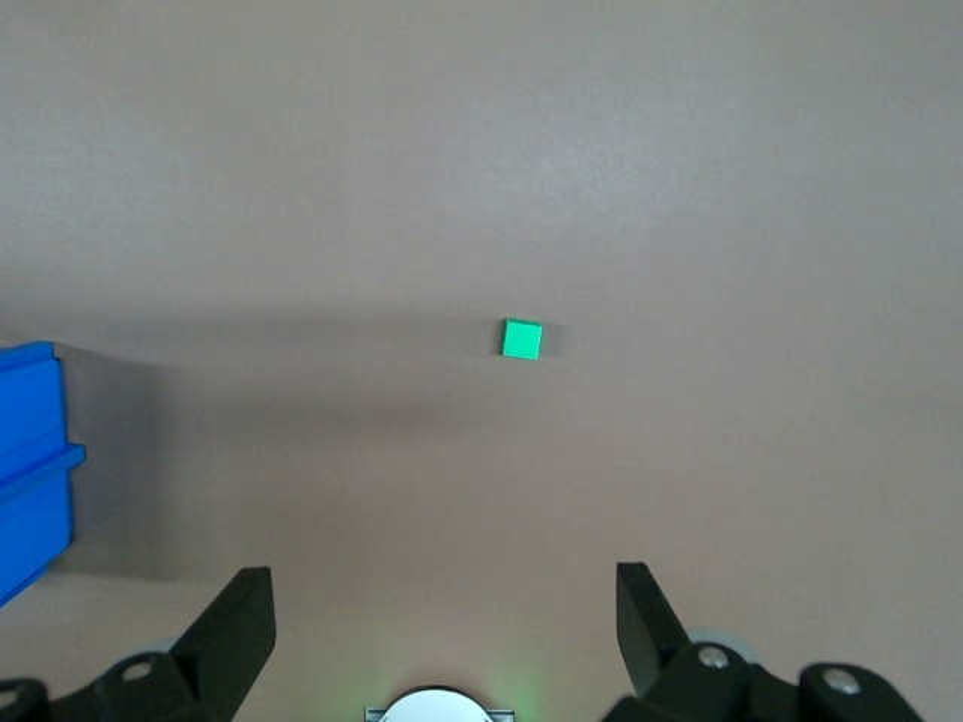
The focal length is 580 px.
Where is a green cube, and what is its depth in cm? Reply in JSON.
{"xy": [522, 340], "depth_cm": 58.4}
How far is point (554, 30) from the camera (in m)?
0.549
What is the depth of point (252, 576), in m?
0.144
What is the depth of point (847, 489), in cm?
65.3
